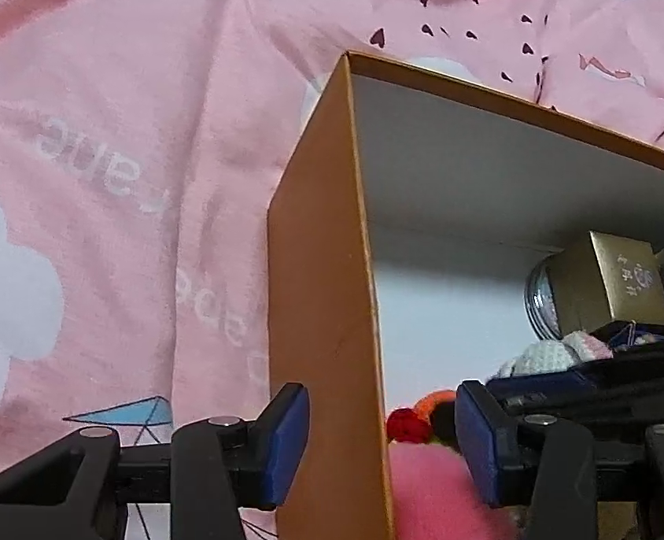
[request] Could you check which is nearer to the camera, point (80, 490) or the pink bed quilt at (69, 46)?
[reply] Point (80, 490)
[request] distance camera point (367, 513)
Measure in cm.
[reply] Approximately 16.2 cm
[request] For this image, determine the depth of the box at (329, 282). Measure in cm.
[reply] Approximately 21.5 cm
[request] camera to point (587, 507) distance pls
Measure in cm.
[reply] Approximately 7.0 cm
[request] How much more distant from the viewpoint is point (573, 314) than point (568, 530)? Measure in cm.
[reply] Approximately 26.7 cm
[request] Determine whether point (551, 135) or point (327, 198) is closer to the camera.
[reply] Point (327, 198)
